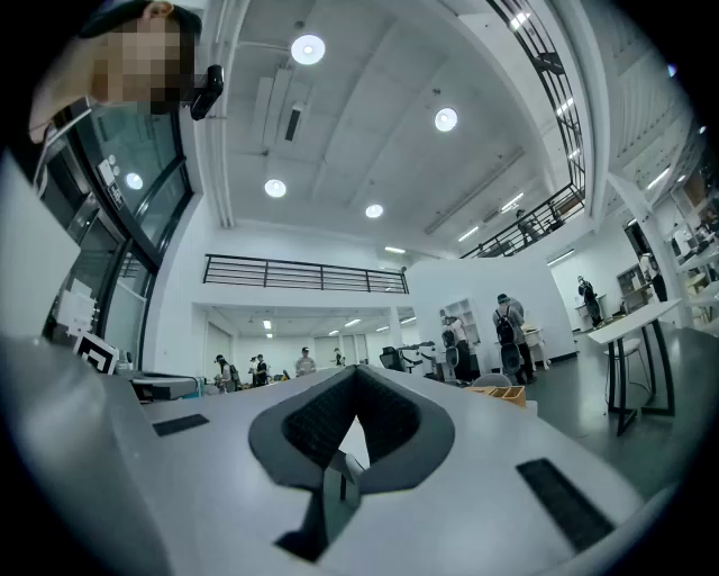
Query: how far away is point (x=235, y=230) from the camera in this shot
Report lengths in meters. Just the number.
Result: 4.143
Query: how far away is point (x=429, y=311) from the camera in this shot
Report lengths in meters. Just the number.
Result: 4.855
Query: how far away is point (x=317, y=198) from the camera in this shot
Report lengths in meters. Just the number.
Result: 5.426
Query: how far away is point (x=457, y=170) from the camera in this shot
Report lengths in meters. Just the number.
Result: 4.750
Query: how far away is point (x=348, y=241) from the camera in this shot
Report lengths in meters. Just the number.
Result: 5.897
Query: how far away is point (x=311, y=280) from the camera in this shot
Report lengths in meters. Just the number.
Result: 4.635
